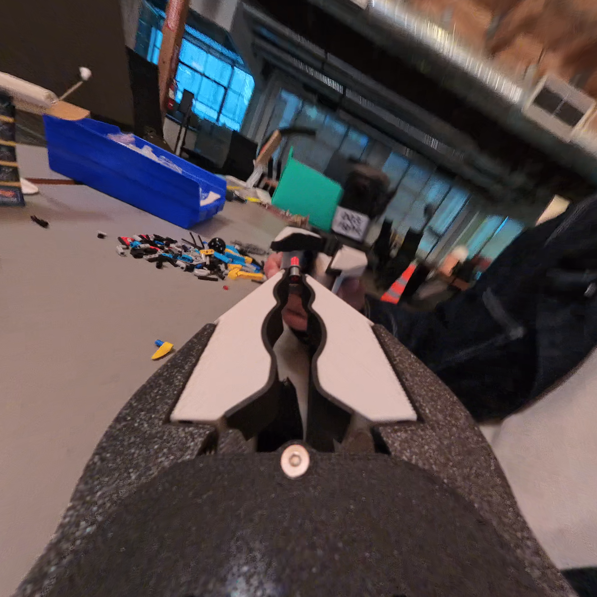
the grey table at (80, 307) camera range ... 9.5in.
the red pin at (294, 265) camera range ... 5.6in.
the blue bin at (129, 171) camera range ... 18.6in.
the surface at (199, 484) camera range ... 1.9in.
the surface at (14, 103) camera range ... 12.0in.
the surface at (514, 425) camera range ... 9.6in.
